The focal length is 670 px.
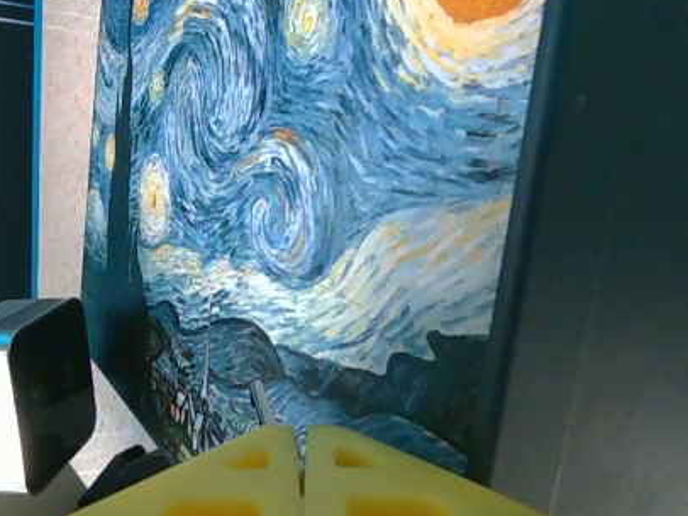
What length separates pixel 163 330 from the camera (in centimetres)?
15.2

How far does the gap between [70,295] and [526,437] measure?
0.495m

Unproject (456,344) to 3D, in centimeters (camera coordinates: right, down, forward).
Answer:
(1.3, 1.0, 7.8)

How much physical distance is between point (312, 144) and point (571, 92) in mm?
43

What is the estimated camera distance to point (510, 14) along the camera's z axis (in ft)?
0.233

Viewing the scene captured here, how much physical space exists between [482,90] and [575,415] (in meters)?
0.041

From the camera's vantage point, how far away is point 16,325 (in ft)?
0.517

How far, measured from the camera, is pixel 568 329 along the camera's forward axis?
3.11 inches

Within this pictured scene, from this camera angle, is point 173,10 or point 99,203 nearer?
point 173,10

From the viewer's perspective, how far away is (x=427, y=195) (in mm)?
82

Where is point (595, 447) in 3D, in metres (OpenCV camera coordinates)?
(0.033, 0.025, 0.090)

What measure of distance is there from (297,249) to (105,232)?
10.3 cm

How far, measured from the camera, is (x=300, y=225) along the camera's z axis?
0.346 ft

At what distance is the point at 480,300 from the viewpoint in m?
0.075

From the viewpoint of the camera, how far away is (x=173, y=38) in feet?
0.479

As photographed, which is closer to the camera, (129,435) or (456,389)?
(456,389)

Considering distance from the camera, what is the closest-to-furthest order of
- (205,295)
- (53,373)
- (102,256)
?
(205,295) < (53,373) < (102,256)
